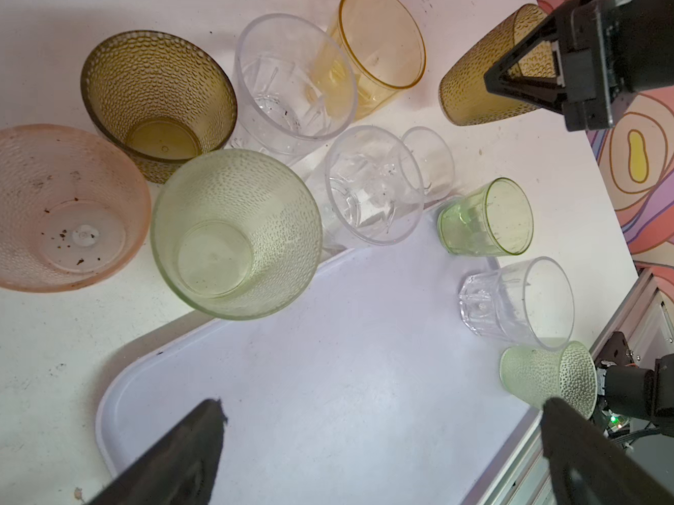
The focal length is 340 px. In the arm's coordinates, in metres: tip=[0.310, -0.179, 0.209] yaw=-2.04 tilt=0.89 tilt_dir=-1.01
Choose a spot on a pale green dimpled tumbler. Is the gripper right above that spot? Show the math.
Pale green dimpled tumbler: at (235, 233)
Spot straight below the gripper: (236, 363)
Error right in the image ≈ -0.010 m
Error up in the image ≈ 0.090 m
Image right, in the arm's axes = (cos(yaw), sin(yaw)) = (cos(-2.04), sin(-2.04)) = (-0.452, -0.892)
Image up, in the arm's axes = (-sin(yaw), cos(yaw)) = (0.892, -0.452)
Move = error right × image right + error up × image up = -0.010 × (-0.452, -0.892) + 0.090 × (0.892, -0.452) = (0.085, -0.032) m
Target = tip + move = (0.310, -0.179) + (0.085, -0.032) = (0.395, -0.211) m
Distance to move = √(0.085² + (-0.032)²) = 0.091 m
Lined up (within 0.02 m)? 0.091 ≥ 0.02, so no
